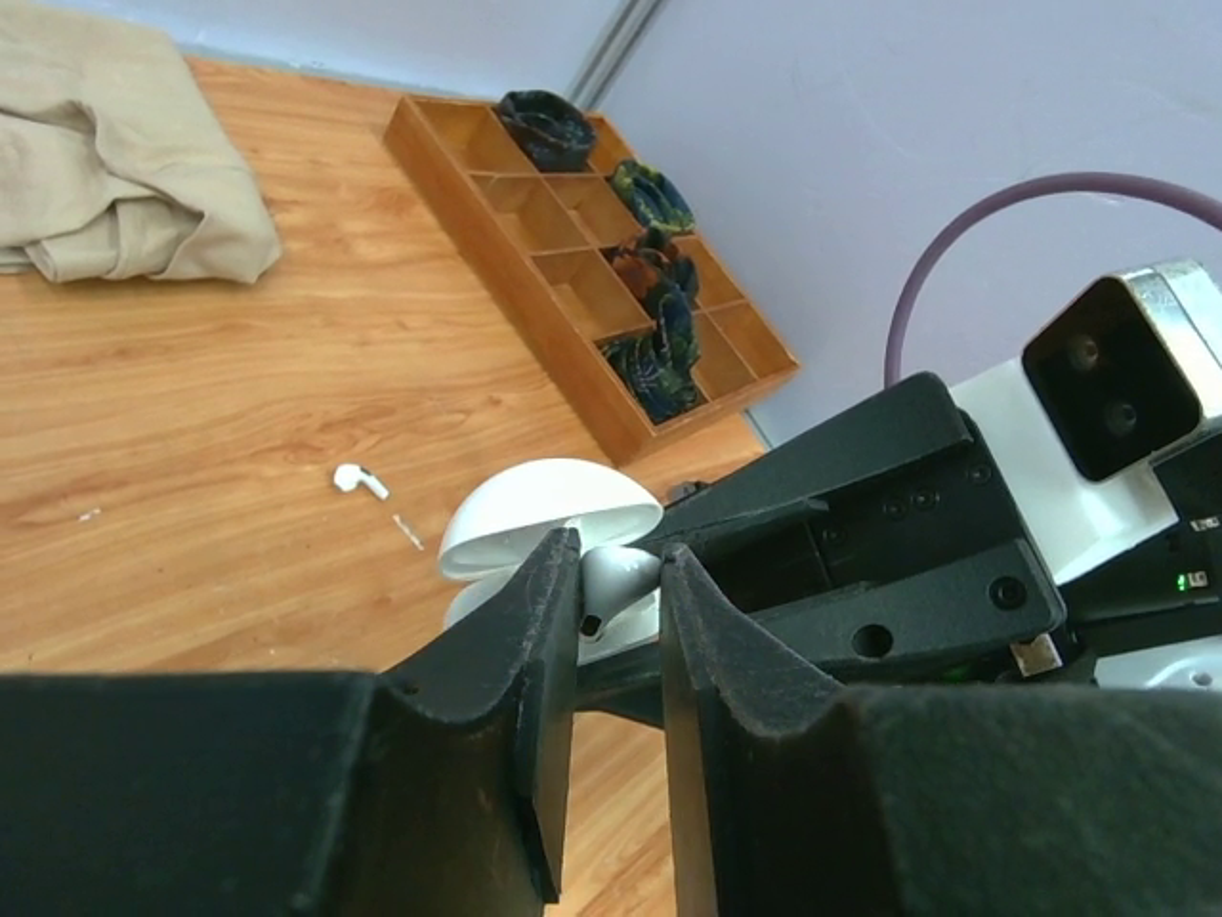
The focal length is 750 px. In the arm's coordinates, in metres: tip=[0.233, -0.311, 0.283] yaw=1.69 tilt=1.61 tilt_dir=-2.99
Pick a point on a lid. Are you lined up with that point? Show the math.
Lid: pixel (531, 497)
Spot straight below the gripper: (274, 860)
Gap right in the picture ≈ -0.020 m, after correcting for the viewing angle (in raw pixels, the point is right of the landing spot)
Gap up in the picture ≈ 0.005 m
Picture right, in the arm's axes = (cos(yaw), sin(yaw)) = (cos(1.69), sin(1.69)) = (-0.119, 0.993)
Picture up, in the arm's axes = (-sin(yaw), cos(yaw)) = (-0.993, -0.119)
Move = gap right * picture right + gap up * picture up = -0.020 * (-0.119, 0.993) + 0.005 * (-0.993, -0.119) = (-0.003, -0.020) m
Target = tip + move = (0.233, -0.311) + (-0.003, -0.020) = (0.230, -0.331) m
Distance to move = sqrt((-0.003)^2 + (-0.020)^2) = 0.02022 m
Lined up (within 0.02 m)? 0.02022 >= 0.02, so no
